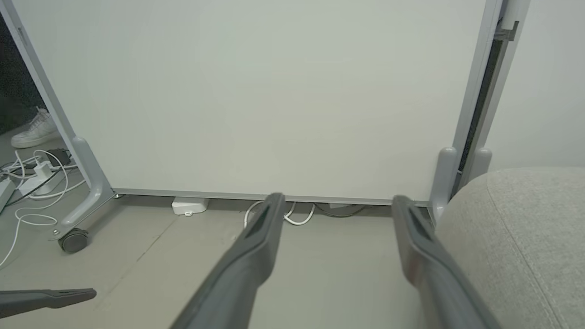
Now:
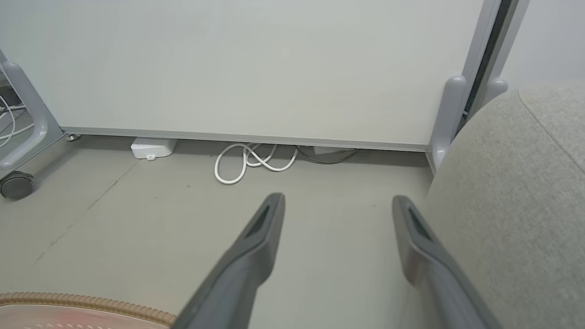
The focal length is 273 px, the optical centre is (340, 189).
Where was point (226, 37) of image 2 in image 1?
[260, 121]
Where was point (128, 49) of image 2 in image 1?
[179, 129]
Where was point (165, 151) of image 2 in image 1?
[201, 208]
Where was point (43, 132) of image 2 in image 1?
[97, 194]
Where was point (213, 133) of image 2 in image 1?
[243, 193]
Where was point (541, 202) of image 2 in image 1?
[493, 270]
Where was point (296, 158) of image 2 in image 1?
[313, 213]
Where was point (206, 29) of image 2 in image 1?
[244, 116]
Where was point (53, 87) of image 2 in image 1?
[111, 157]
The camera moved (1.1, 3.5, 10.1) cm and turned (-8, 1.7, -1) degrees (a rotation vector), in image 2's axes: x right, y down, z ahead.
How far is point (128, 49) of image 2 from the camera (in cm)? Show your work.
In image 1: (179, 129)
Lens distortion: too large to triangulate
Depth by eye ≈ 52.3 cm
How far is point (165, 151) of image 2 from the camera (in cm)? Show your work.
In image 1: (201, 208)
Lens distortion: small
Corrected for the turn = (201, 208) rotated by (8, -1.7, 1) degrees = (191, 167)
Parallax in x = 191 - 165 = 26 px
Pixels from centre = 191 - 340 = -149 px
Depth = (focal length * move right - pixels from centre * move ahead) / parallax = (273 * 1.1 - (-149) * 10.1) / 26 = (300.3 - (-1504.9)) / 26 = 1805.2 / 26 = 69.4 cm
